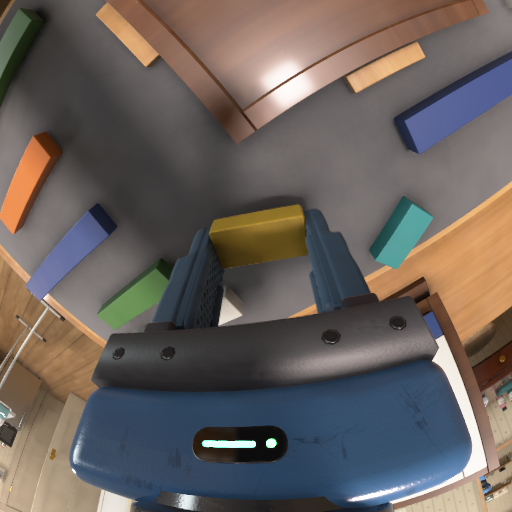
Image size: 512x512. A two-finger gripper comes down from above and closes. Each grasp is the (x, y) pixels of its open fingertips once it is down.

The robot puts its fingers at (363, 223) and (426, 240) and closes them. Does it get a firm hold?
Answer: Yes

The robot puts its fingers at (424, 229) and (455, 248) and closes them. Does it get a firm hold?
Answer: No

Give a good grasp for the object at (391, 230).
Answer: [[364, 219], [423, 242]]

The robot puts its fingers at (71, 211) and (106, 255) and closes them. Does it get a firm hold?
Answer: No

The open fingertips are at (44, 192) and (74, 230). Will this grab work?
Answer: No

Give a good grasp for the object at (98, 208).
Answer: [[47, 239], [80, 276]]

